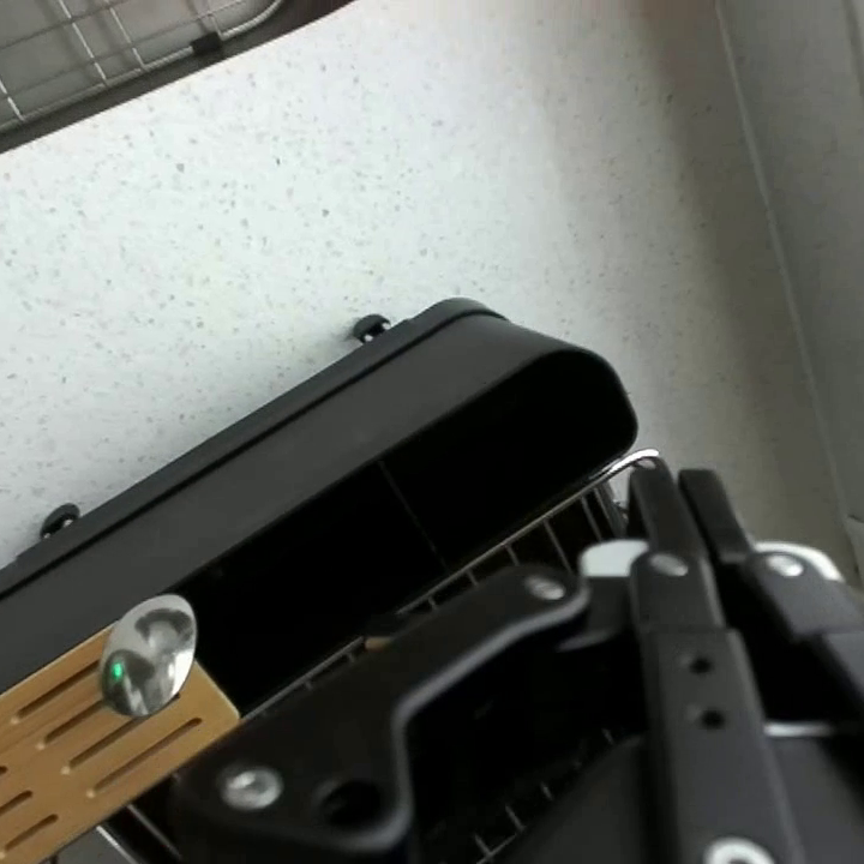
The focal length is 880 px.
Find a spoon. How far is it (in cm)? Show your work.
Position in the image: (150, 653)
Edges: (124, 714), (173, 594)
Size in the image = √((173 − 124)² + (714 − 594)²) = 130 px
Physical size ≈ 4.1 cm
Distance = focal length × physical size ÷ size in the image = 880 × 4.1 ÷ 130 = 27.8 cm
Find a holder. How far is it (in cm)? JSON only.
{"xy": [313, 445], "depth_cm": 37.0}
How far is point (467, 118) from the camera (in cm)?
50.1
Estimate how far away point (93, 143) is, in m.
0.430
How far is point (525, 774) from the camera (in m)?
0.119
